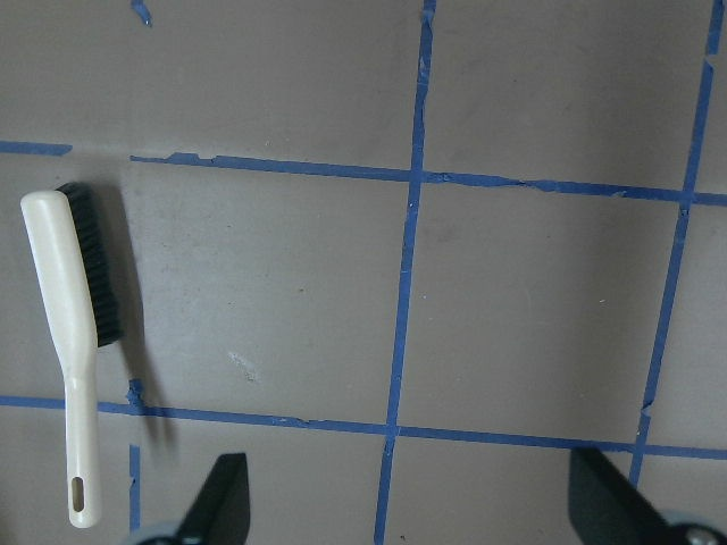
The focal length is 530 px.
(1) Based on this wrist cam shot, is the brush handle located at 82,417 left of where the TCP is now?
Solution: Yep
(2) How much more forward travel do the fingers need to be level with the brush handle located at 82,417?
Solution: 10.5 inches
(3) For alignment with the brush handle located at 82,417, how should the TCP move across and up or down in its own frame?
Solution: 9.7 inches left; 3.6 inches down
